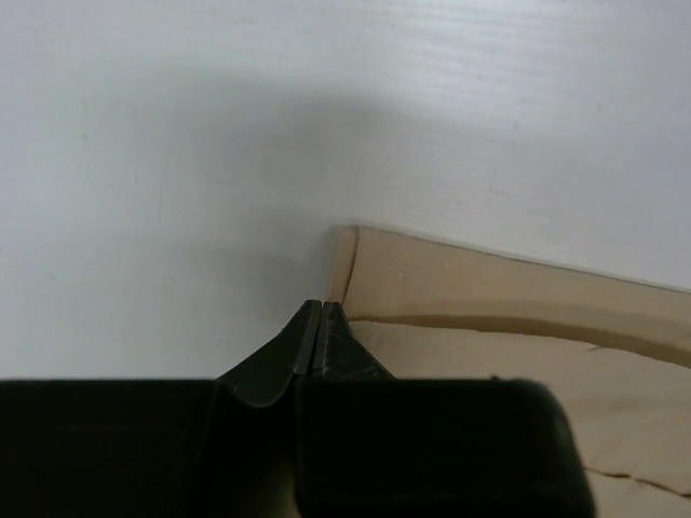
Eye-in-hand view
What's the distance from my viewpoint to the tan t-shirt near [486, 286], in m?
~0.189 m
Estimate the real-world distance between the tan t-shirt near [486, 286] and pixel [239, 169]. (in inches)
~4.7 in
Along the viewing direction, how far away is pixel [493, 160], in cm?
~16.7 cm
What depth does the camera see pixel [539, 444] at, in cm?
~3.1 cm
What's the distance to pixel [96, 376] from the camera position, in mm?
~230 mm
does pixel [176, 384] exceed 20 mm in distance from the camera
yes
